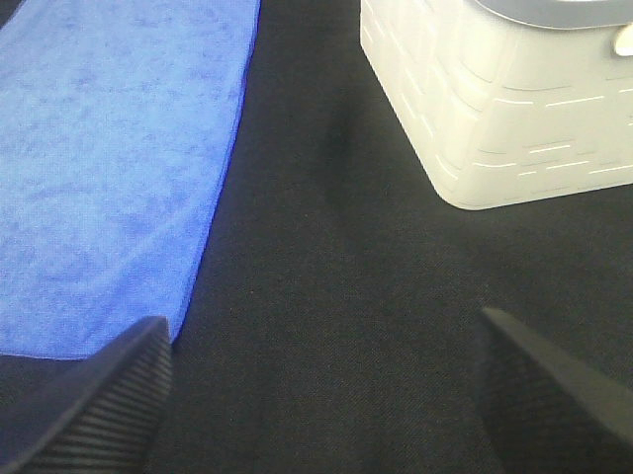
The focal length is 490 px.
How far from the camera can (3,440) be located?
2.73 inches

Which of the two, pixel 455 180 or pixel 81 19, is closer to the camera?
pixel 455 180

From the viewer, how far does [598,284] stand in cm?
39.0

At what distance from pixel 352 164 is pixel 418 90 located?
0.290ft

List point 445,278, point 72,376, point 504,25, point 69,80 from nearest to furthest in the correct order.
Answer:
point 72,376 < point 504,25 < point 445,278 < point 69,80

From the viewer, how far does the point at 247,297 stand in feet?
1.241

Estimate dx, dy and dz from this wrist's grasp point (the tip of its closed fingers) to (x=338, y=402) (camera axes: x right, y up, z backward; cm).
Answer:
(1.5, -9.1, -21.3)

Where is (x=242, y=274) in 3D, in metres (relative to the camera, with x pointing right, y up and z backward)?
(-0.058, -0.043, -0.390)

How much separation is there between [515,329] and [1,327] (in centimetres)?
37.7

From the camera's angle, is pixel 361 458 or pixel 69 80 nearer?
pixel 361 458

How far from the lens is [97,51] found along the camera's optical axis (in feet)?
1.823

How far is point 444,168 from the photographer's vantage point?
0.412 m

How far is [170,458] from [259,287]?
12.9 cm

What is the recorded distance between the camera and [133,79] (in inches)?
20.83

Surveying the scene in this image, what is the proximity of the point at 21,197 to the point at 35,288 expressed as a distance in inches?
3.85

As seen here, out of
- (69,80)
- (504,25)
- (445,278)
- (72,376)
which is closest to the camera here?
(72,376)

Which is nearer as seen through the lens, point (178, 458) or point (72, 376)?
point (72, 376)

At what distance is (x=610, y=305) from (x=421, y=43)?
24.9 centimetres

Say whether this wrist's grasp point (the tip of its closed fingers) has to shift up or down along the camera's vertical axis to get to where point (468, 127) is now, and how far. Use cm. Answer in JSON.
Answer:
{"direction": "up", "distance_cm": 9.9}

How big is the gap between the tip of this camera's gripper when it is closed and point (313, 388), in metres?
0.233

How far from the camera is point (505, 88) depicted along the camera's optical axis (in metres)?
0.325

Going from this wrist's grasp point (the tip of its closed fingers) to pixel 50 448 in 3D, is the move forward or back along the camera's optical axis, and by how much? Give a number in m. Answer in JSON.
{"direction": "back", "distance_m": 0.052}

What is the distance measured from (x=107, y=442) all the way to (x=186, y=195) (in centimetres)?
36.6

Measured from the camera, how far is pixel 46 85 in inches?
20.43

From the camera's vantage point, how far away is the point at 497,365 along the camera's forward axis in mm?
105

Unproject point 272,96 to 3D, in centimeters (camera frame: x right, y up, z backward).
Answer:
(-4.6, 12.9, -51.8)

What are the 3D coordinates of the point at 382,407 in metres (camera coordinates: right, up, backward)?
(0.044, -0.125, -0.331)
